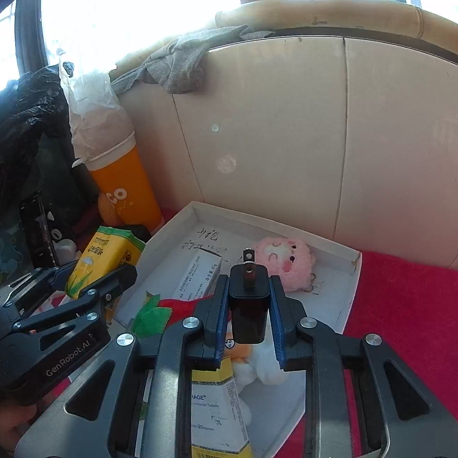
Leaving out the nearer of the pink plush at 284,262 and the black plug charger at 249,305 to the camera, is the pink plush at 284,262 the one left? Yes.
Suppose a robot must pull the tray at 354,273, not push it, so it ends up further off-centre in the image. Which side of the tray at 354,273 should the gripper hold, right or left? Right.
